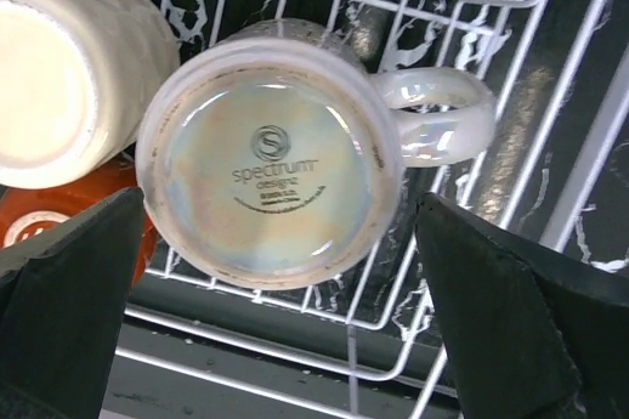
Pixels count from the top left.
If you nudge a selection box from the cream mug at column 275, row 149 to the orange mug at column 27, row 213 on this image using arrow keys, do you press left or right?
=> left
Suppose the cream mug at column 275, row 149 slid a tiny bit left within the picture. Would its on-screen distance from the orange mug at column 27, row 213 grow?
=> no
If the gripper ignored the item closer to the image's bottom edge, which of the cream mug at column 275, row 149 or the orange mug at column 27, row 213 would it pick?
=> the cream mug
